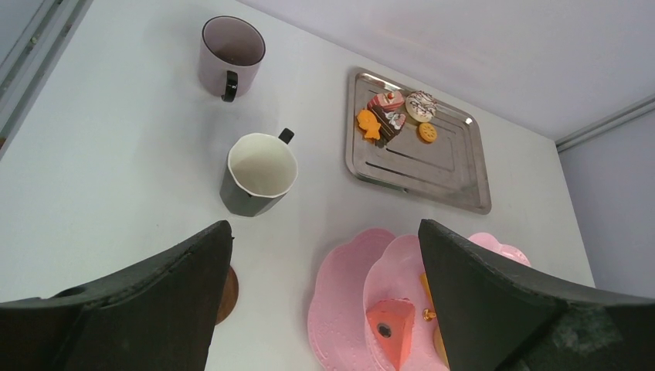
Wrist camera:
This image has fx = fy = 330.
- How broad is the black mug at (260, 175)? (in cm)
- around 9cm
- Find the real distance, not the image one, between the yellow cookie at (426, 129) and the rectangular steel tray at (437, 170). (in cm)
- around 9cm
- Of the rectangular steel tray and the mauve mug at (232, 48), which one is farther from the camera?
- the rectangular steel tray
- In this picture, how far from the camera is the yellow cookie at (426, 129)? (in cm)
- around 70cm
